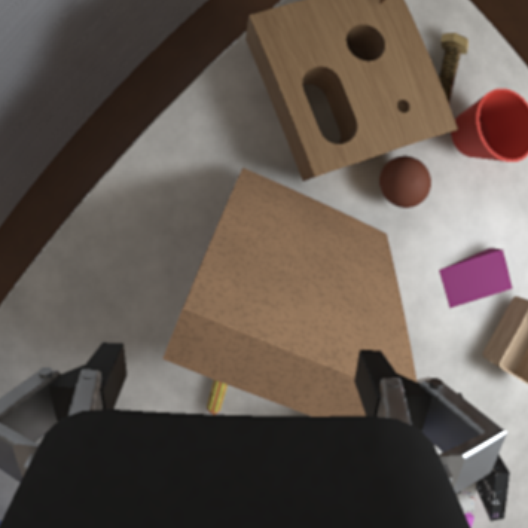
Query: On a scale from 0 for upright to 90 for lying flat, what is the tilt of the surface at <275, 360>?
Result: 62°
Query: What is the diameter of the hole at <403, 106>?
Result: 14 millimeters
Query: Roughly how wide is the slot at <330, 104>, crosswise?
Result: 39 millimeters
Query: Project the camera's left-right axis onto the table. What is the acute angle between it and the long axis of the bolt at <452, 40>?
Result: 73°
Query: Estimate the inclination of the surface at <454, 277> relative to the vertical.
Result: 70°
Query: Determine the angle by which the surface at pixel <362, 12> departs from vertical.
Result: 90°
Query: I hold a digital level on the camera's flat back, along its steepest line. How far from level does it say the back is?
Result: 8°
